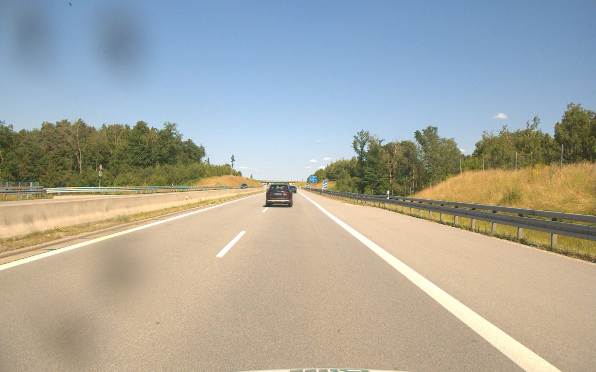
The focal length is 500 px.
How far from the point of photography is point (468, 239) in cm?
1492

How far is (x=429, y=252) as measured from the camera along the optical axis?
1184cm

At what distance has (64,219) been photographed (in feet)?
50.5

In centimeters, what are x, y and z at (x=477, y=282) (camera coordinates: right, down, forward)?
(286, 155, 820)

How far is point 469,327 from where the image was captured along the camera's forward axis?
5.85 m

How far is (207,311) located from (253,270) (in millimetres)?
3061

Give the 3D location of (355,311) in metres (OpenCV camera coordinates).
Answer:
(0.65, 1.51, 6.17)

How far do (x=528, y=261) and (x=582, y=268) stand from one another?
3.50ft

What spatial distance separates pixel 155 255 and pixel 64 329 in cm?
553

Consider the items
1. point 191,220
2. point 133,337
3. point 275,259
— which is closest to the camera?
point 133,337

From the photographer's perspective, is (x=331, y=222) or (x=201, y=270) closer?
(x=201, y=270)

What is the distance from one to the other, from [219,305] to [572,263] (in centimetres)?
762

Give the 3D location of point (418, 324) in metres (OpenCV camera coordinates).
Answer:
(1.31, 1.52, 5.67)

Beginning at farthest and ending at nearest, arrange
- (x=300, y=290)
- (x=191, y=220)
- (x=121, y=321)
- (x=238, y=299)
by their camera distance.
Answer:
1. (x=191, y=220)
2. (x=300, y=290)
3. (x=238, y=299)
4. (x=121, y=321)

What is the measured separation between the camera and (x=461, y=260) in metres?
10.6

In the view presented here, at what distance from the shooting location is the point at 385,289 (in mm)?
7650

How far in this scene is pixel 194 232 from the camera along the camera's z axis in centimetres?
1622

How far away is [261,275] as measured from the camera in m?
8.58

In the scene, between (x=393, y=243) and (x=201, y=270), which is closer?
(x=201, y=270)

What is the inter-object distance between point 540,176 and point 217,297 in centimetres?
2232

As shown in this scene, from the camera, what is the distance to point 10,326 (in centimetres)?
533

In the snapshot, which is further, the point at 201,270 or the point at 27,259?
the point at 27,259

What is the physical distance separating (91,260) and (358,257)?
5.46m
